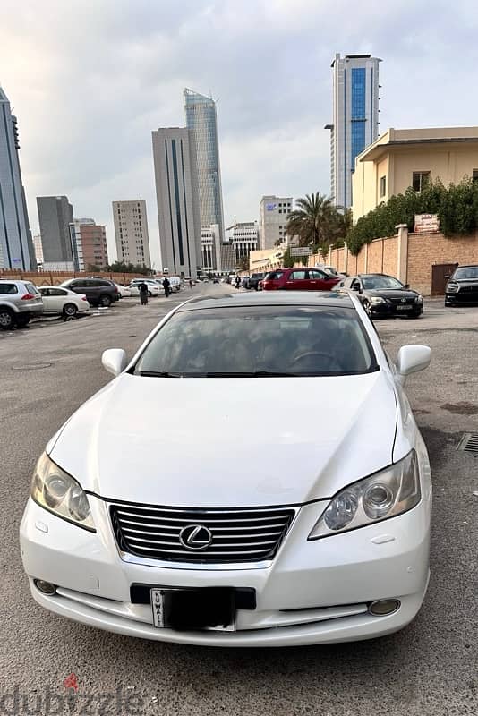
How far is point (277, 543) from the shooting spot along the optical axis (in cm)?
188

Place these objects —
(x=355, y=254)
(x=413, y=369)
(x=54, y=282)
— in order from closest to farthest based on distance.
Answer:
1. (x=413, y=369)
2. (x=355, y=254)
3. (x=54, y=282)

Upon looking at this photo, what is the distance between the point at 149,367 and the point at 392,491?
191cm

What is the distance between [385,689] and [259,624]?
0.63 m

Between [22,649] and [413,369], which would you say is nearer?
[22,649]

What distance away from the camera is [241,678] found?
2.08m

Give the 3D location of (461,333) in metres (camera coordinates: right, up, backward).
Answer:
(5.39, 0.60, -11.96)

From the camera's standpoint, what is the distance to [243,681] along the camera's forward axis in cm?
207

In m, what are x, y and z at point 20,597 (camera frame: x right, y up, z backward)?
(-1.18, -1.30, -2.67)

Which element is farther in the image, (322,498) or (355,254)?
(355,254)

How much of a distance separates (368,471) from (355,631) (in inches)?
24.1

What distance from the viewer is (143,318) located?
21188 millimetres

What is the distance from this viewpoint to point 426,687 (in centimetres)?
200

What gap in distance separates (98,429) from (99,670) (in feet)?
3.51

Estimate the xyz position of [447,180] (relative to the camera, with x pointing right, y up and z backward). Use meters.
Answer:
(14.20, 12.12, -33.66)

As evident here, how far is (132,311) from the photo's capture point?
2648cm

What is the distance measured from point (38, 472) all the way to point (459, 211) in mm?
28201

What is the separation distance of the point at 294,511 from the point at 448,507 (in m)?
2.03

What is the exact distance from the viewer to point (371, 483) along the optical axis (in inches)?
80.0

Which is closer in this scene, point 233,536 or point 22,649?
point 233,536

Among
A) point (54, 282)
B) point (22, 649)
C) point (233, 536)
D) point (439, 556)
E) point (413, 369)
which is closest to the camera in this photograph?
point (233, 536)

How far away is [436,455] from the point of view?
444cm

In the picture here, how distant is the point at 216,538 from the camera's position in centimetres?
189
